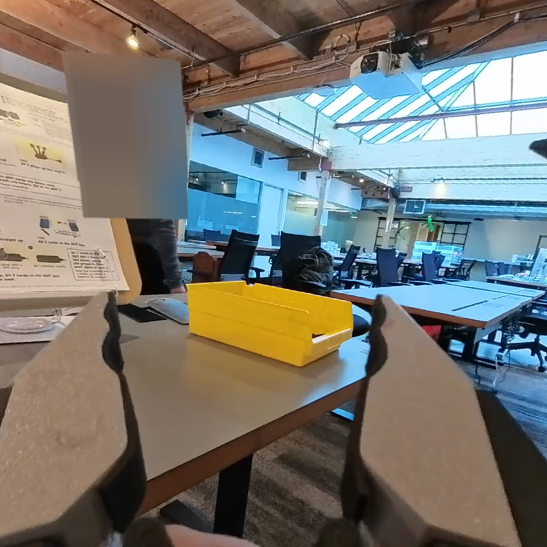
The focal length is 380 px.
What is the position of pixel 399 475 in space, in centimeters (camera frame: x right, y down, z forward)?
(2.3, 3.7, 6.6)

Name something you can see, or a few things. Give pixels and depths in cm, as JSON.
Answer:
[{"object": "desk", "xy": [220, 390], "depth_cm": 50.1}]

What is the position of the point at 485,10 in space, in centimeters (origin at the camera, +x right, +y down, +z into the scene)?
(193.3, -237.2, 408.5)

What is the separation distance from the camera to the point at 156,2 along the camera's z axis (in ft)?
15.696

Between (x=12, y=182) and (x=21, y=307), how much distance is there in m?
0.214

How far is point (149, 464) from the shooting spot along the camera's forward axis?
31.5cm

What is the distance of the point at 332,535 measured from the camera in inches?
2.14

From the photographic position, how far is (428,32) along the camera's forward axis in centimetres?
430.3

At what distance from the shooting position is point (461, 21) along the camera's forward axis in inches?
163.00

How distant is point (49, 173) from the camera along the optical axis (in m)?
0.667

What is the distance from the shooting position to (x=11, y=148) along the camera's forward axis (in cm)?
63.8

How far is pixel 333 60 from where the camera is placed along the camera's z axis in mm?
5010

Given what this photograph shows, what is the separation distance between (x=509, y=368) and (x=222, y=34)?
17.130 feet
